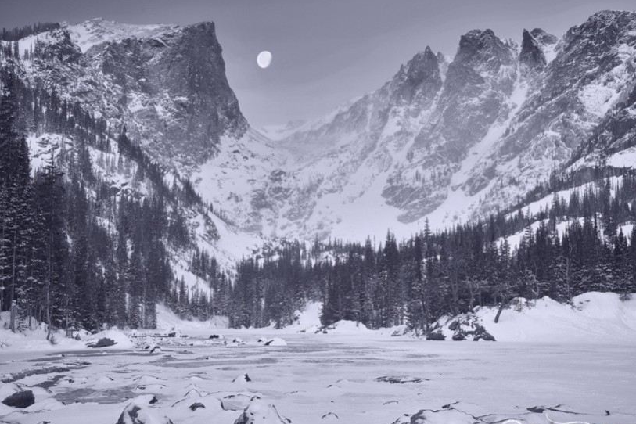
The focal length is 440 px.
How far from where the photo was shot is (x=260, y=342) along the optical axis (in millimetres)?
62867

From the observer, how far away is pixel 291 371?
1001 inches

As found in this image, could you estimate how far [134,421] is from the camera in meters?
9.28

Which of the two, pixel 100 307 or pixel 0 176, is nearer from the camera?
pixel 0 176

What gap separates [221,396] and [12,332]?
33072 mm

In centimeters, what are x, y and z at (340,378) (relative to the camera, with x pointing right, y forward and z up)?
(110, 2149, -811)

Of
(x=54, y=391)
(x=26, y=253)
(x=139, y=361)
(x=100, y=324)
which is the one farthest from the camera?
(x=100, y=324)

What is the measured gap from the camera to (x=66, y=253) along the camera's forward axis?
58.3m

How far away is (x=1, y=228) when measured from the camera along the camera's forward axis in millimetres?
42602

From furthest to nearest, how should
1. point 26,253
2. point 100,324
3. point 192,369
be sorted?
point 100,324 → point 26,253 → point 192,369

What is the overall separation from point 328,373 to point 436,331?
46.0 meters

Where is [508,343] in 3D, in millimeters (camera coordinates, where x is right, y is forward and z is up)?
(21354, 49522, -14771)

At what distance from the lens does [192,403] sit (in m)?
12.7

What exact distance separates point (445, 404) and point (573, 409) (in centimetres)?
348

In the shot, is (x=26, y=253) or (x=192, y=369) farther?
(x=26, y=253)

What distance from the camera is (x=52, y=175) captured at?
5601cm

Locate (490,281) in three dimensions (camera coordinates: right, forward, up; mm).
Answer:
(30334, 78200, -12239)

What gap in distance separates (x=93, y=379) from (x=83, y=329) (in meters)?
52.4

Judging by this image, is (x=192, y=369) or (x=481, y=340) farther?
(x=481, y=340)

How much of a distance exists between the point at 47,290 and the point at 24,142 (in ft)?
60.5

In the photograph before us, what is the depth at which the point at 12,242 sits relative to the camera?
42338mm

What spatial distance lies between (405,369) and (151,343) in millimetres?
39101

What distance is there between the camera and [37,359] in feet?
97.1
